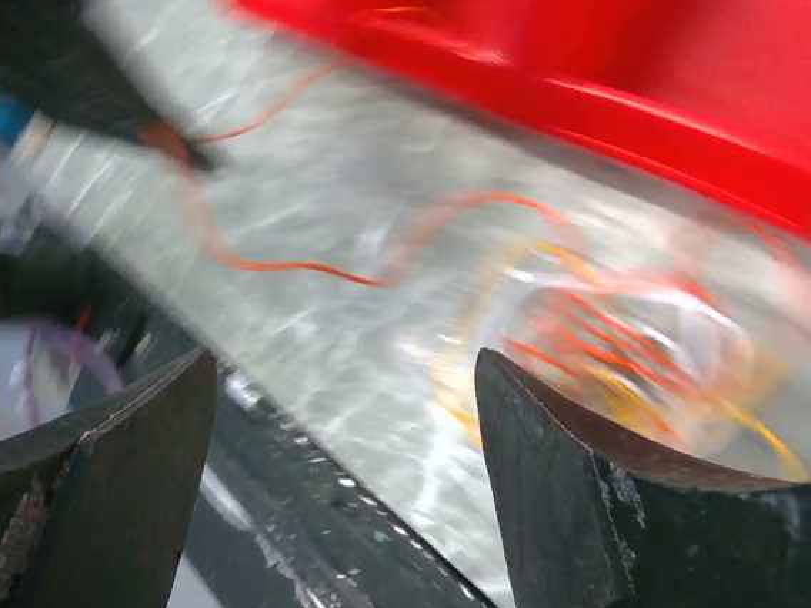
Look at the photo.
Query: Robot, is the red plastic three-compartment tray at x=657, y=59 under 0.086 metres from your finger tips?
Result: No.
